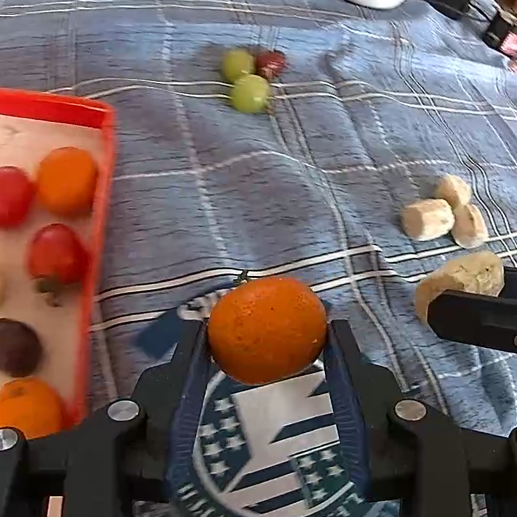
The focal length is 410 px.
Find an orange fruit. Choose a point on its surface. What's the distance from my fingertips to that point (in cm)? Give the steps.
Where the fingertips would meet: pixel (264, 333), depth ≈ 13.1 cm
Orange fruit: pixel (269, 328), depth ≈ 10.6 cm
Ahead = object depth - fingertip depth = 10.6 - 13.1 = -2.5 cm
Right of the fingertips ≈ 0.1 cm
Down from the fingertips ≈ -0.8 cm
Straight-line distance = √(ahead² + right² + down²) = √((-2.5)² + 0.1² + (-0.8)²) = 2.6 cm
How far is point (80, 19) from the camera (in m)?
0.30
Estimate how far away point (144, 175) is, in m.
0.23
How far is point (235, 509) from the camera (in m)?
0.15
